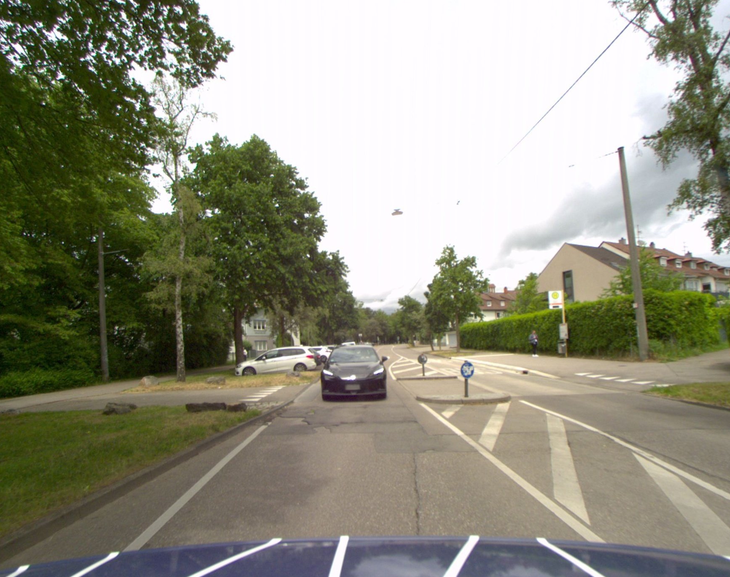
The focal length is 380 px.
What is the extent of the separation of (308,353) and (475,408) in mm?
12682

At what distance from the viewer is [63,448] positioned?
19.3 feet

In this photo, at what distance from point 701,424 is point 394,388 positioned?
1000 centimetres

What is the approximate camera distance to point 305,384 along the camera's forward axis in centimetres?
1572

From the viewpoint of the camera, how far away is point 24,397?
1419 cm

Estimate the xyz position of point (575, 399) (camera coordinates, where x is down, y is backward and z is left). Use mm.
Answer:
(3381, -11626, -6354)

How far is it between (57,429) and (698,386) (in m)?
17.3

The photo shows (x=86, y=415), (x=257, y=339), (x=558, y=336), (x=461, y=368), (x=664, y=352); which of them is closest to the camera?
(x=86, y=415)

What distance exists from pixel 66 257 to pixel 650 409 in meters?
24.9

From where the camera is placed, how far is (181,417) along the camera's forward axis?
839 centimetres

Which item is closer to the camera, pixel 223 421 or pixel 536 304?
pixel 223 421

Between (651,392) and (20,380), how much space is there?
22822 millimetres

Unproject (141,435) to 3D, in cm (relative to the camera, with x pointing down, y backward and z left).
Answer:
(292, -712, 449)

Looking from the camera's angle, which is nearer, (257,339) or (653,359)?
(653,359)

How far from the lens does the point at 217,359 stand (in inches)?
1319

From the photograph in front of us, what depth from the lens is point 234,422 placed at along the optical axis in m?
7.28

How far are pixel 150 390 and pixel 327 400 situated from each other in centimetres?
888

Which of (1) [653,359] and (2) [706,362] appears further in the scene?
(2) [706,362]

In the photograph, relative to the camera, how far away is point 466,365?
26.8 metres

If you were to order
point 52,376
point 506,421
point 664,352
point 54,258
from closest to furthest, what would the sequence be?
point 506,421
point 52,376
point 664,352
point 54,258

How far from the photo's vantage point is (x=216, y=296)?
1964 centimetres

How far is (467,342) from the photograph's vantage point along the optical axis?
46.5m

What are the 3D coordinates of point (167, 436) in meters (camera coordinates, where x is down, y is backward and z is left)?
(2.54, -6.17, 3.43)
